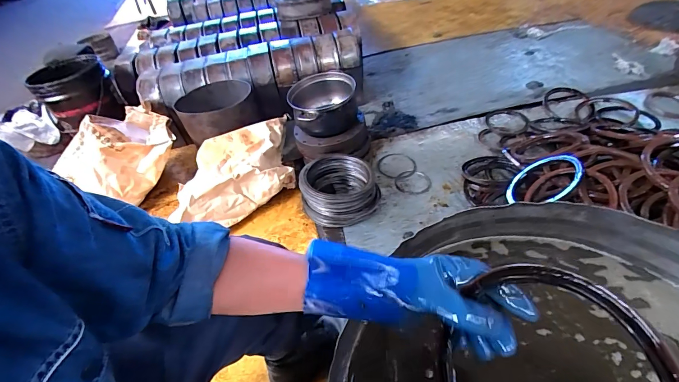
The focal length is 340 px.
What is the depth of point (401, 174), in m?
1.208
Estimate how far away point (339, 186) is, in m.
0.990
